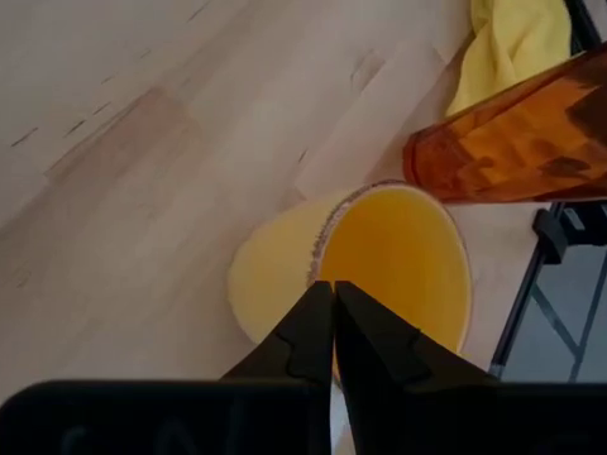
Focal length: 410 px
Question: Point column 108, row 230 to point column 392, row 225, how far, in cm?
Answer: 13.7 centimeters

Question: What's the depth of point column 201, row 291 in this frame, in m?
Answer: 0.223 meters

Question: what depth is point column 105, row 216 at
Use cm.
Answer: 19.9 centimeters

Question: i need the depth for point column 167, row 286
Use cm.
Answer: 21.3 centimeters

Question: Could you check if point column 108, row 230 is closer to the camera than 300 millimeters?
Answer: Yep

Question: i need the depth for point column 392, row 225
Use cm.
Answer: 18.3 centimeters

